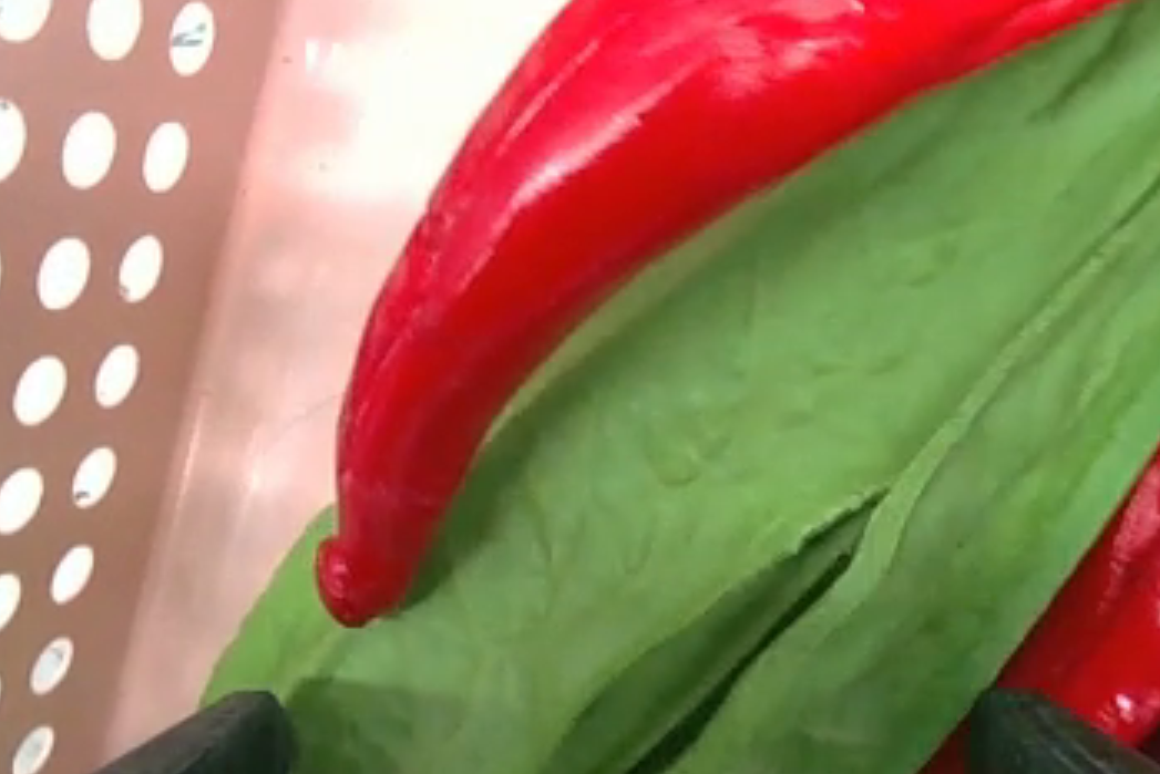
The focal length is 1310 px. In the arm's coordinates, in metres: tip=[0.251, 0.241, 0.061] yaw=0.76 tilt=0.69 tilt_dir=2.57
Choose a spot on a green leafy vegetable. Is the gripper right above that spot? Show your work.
Green leafy vegetable: pixel (879, 416)
Going straight down, the gripper lands at: (624, 714)
Gap right in the picture ≈ 0.028 m
Gap up in the picture ≈ 0.035 m
Picture right, in the arm's axes = (cos(yaw), sin(yaw)) = (cos(0.76), sin(0.76)) = (0.725, 0.689)
Picture up, in the arm's axes = (-sin(yaw), cos(yaw)) = (-0.689, 0.725)
Move = gap right × picture right + gap up × picture up = 0.028 × (0.725, 0.689) + 0.035 × (-0.689, 0.725) = (-0.004, 0.045) m
New position = tip + move = (0.251, 0.241) + (-0.004, 0.045) = (0.247, 0.286) m
Length of the move = √((-0.004)² + 0.045²) = 0.045 m
Lined up (within 0.02 m)? 0.045 ≥ 0.02, so no
